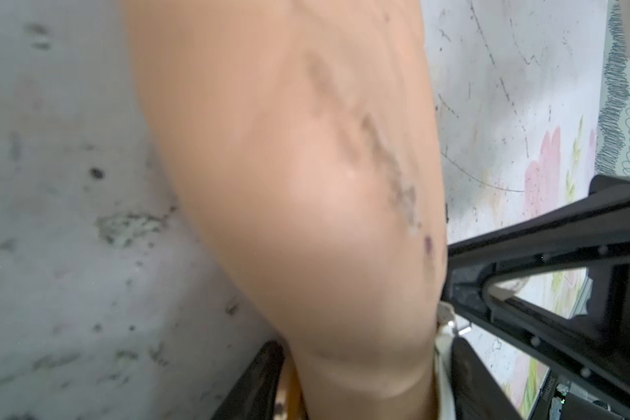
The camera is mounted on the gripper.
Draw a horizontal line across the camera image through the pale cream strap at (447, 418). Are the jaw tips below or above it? above
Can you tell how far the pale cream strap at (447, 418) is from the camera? 7.3 cm
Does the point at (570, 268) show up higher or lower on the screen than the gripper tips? higher
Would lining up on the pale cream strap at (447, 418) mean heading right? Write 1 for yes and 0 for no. 1
